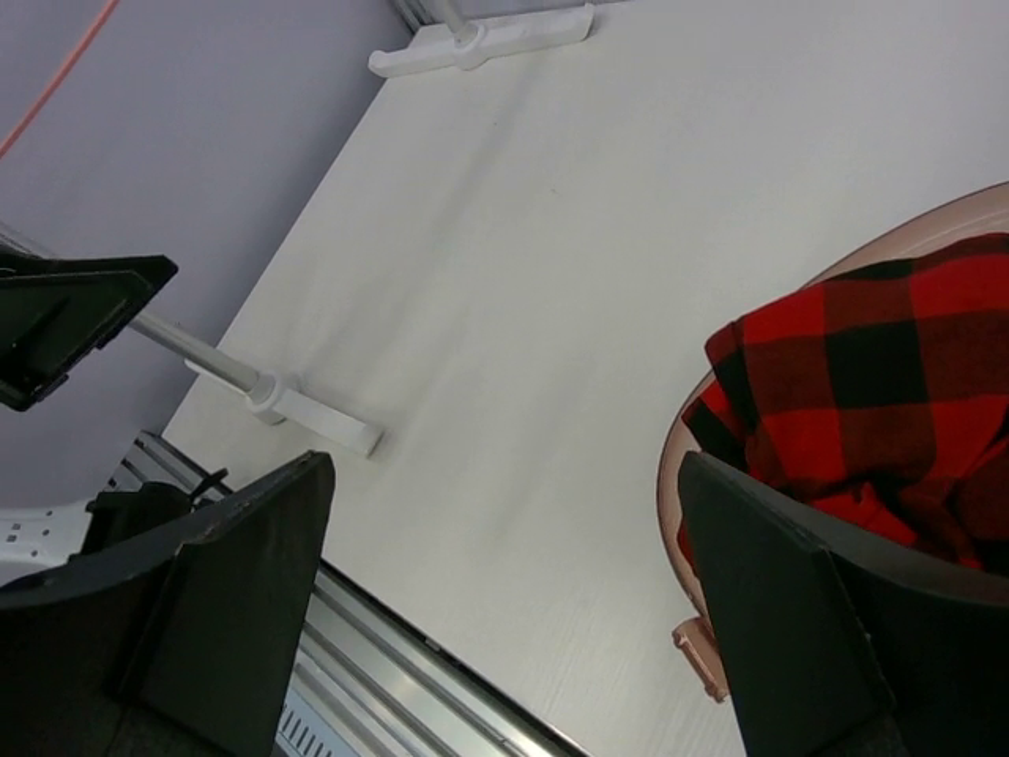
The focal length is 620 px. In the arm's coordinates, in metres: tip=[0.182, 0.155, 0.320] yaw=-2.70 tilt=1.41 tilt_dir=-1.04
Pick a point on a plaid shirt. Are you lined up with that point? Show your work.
Plaid shirt: at (856, 395)
Where the gripper would land, going straight down: (744, 628)
Gap right in the image ≈ 0.089 m
Gap up in the image ≈ 0.080 m
Image right, in the arm's axes = (cos(yaw), sin(yaw)) = (cos(-2.70), sin(-2.70)) = (-0.904, -0.427)
Image up, in the arm's axes = (-sin(yaw), cos(yaw)) = (0.427, -0.904)
Move = gap right × image right + gap up × image up = 0.089 × (-0.904, -0.427) + 0.080 × (0.427, -0.904) = (-0.046, -0.110) m
Goal = tip + move = (0.182, 0.155) + (-0.046, -0.110) = (0.136, 0.045) m
Length of the move = √((-0.046)² + (-0.110)²) = 0.119 m
Lined up (within 0.02 m)? 0.119 ≥ 0.02, so no
